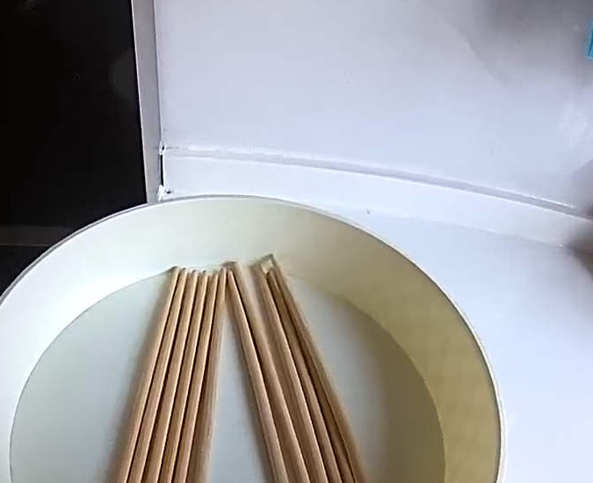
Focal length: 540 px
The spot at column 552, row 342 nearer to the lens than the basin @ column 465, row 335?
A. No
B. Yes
A. No
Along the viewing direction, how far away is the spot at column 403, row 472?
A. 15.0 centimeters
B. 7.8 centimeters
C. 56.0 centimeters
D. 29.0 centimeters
D. 29.0 centimeters
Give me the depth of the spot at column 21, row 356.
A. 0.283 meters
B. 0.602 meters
A. 0.283 meters
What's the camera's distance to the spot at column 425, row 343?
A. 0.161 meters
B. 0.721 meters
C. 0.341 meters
C. 0.341 meters
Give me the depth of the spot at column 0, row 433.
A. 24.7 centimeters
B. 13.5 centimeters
A. 24.7 centimeters
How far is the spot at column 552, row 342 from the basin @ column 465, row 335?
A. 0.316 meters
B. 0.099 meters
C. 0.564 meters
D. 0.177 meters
D. 0.177 meters
